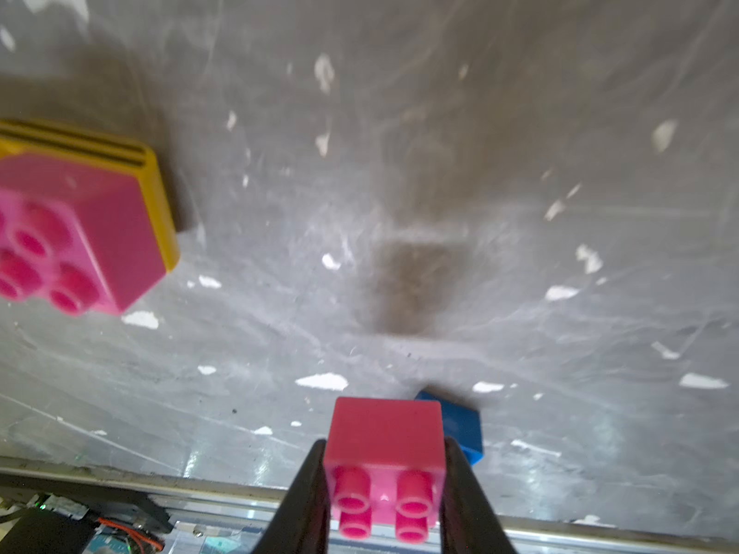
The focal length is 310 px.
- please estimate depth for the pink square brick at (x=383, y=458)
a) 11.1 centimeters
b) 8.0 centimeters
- b)
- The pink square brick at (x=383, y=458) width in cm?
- 3.1 centimeters.
